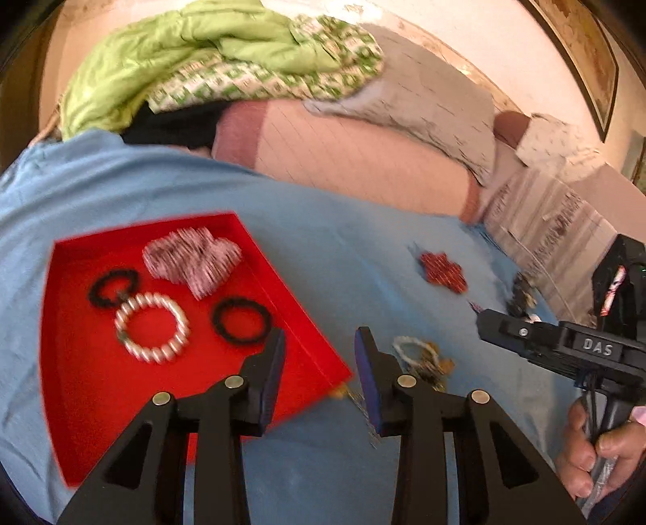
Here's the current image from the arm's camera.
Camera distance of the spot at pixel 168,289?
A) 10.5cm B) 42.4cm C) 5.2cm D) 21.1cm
D
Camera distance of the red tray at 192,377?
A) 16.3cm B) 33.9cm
A
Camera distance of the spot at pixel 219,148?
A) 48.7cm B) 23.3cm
A
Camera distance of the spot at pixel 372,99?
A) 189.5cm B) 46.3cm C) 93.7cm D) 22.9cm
B
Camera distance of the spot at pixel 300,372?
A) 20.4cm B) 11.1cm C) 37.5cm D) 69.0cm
A
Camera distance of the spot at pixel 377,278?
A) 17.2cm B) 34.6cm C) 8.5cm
B
